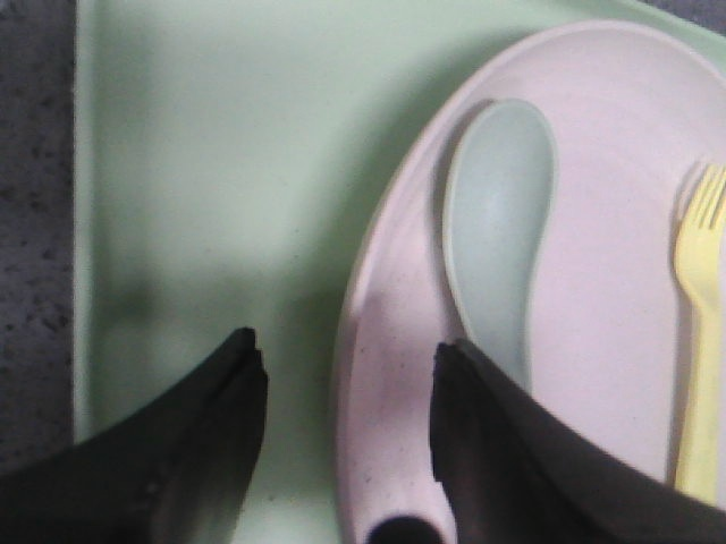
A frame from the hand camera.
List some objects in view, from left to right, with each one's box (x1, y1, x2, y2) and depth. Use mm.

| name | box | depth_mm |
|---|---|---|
| light green tray | [75, 0, 726, 544] | 134 |
| pink plate | [336, 20, 726, 544] | 215 |
| light green spoon | [442, 100, 557, 389] | 174 |
| yellow fork | [674, 165, 726, 504] | 223 |

